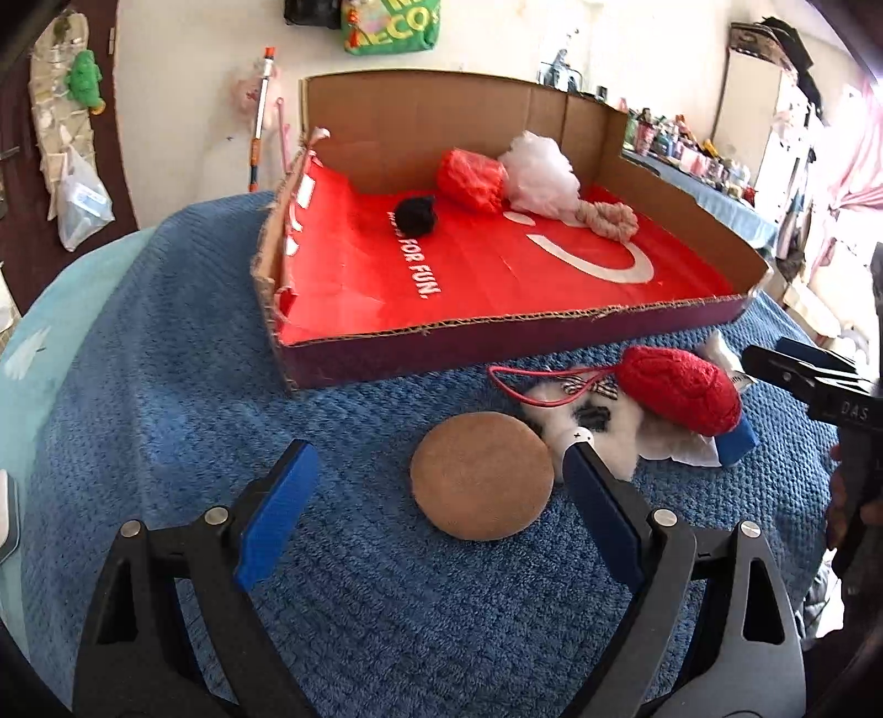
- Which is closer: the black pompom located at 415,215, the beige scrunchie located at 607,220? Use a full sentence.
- Out of the black pompom located at 415,215 and the beige scrunchie located at 607,220, closest to the camera is the black pompom.
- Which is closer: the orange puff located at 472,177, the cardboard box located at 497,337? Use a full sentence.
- Out of the orange puff located at 472,177 and the cardboard box located at 497,337, closest to the camera is the cardboard box.
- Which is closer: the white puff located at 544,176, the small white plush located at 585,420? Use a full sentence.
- Out of the white puff located at 544,176 and the small white plush located at 585,420, closest to the camera is the small white plush.
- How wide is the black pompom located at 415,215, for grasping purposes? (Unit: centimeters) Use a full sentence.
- The span of the black pompom located at 415,215 from edge to edge is 3.3 centimeters.
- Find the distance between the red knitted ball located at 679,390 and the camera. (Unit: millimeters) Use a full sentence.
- In this image, the depth of the red knitted ball located at 679,390 is roughly 129 millimeters.
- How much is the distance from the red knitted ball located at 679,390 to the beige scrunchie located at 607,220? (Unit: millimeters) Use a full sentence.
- The direct distance between the red knitted ball located at 679,390 and the beige scrunchie located at 607,220 works out to 240 millimeters.
